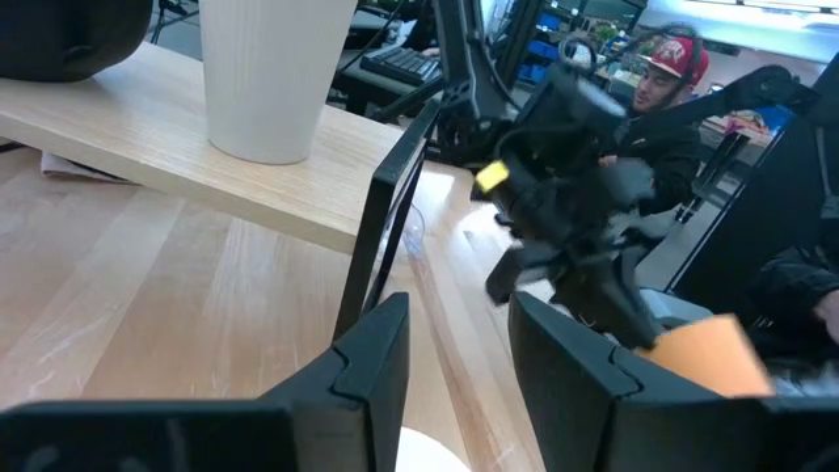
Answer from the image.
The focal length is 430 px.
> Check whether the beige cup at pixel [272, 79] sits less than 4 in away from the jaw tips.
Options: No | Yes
No
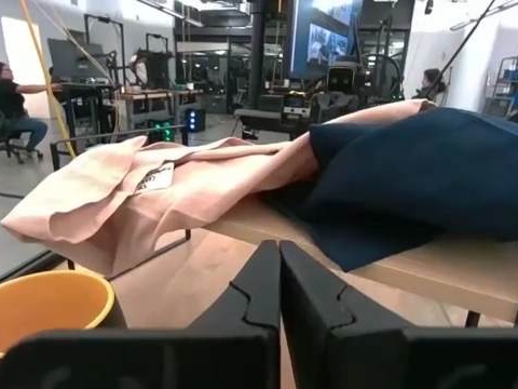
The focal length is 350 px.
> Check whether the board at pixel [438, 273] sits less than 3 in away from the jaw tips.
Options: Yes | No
No
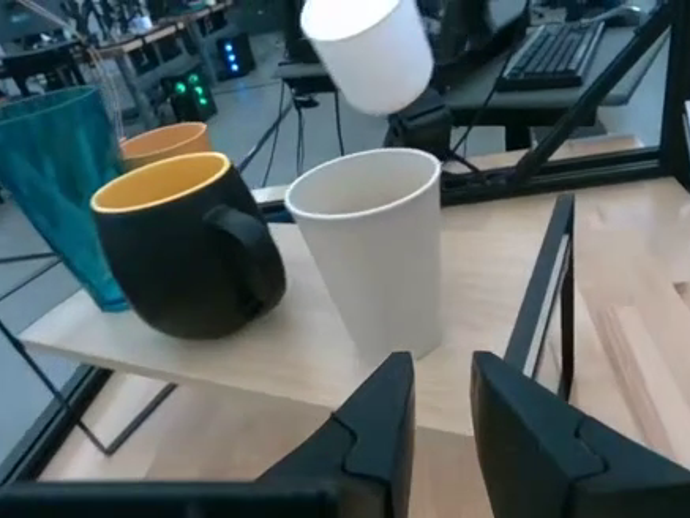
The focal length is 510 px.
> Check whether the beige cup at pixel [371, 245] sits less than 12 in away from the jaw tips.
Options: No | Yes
Yes
